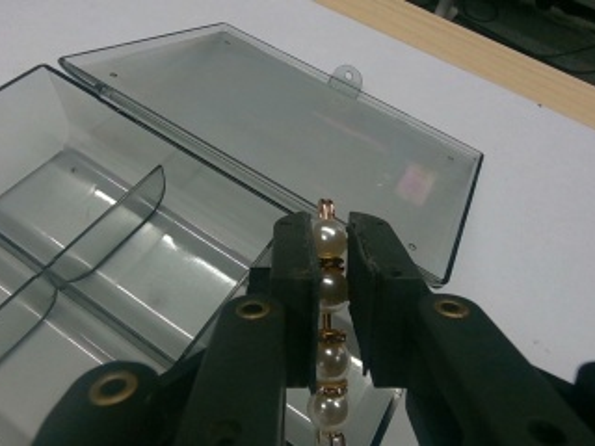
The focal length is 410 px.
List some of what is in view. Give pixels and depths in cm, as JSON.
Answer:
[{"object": "open lid", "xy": [272, 119], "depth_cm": 22.9}]

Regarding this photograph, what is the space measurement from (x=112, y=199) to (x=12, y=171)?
0.04 metres

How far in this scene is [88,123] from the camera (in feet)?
0.59

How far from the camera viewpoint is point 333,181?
0.692 ft

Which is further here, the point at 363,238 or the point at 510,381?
the point at 363,238

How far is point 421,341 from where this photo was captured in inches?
2.69

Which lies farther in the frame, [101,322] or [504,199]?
[504,199]

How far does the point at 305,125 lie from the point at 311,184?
0.141 feet

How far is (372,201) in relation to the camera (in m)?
0.21

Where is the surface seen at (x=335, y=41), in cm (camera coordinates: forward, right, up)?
(28.0, 2.6, 12.6)

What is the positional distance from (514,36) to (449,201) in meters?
1.80

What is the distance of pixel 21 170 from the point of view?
0.594ft

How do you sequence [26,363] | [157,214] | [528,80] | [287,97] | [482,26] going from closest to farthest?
1. [26,363]
2. [157,214]
3. [287,97]
4. [528,80]
5. [482,26]

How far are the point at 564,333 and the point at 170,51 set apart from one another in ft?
0.86

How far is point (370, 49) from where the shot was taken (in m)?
0.28

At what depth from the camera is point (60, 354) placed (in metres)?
0.15

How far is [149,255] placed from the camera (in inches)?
6.80

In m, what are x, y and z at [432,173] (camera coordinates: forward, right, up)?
(0.224, 0.074, 0.027)
